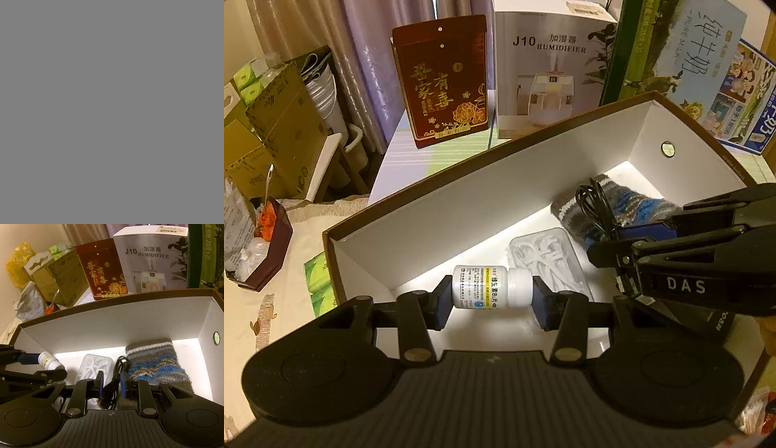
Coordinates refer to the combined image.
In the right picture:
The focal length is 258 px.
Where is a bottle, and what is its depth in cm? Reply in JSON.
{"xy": [491, 288], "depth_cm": 13.9}
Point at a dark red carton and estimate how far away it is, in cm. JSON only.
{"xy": [445, 83], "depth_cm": 27.2}
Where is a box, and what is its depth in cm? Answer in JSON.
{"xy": [465, 207], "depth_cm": 19.7}
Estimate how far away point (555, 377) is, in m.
0.05
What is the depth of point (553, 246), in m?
0.23
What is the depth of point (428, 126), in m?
0.31
